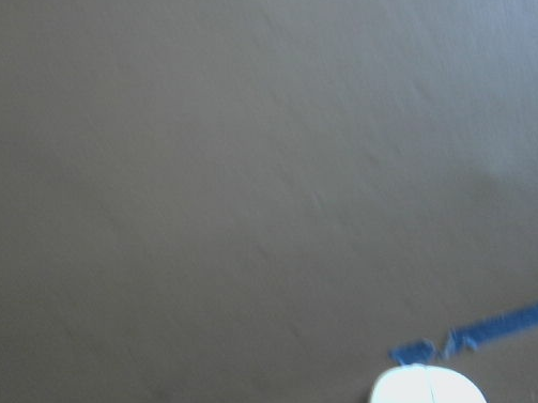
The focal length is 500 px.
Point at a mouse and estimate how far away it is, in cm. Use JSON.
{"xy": [416, 392], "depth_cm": 20.3}
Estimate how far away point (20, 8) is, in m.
0.22
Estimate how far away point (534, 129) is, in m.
0.25
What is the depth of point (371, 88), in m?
0.24
